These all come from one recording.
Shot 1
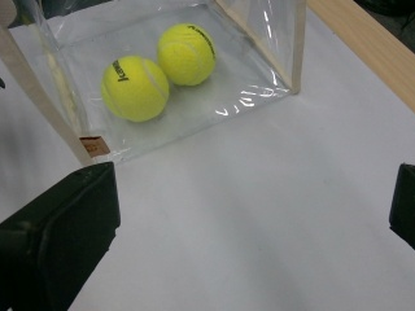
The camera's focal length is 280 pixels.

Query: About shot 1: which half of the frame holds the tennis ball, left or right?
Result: left
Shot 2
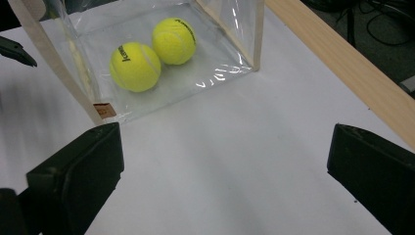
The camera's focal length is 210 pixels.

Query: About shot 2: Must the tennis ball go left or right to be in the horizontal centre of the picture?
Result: right
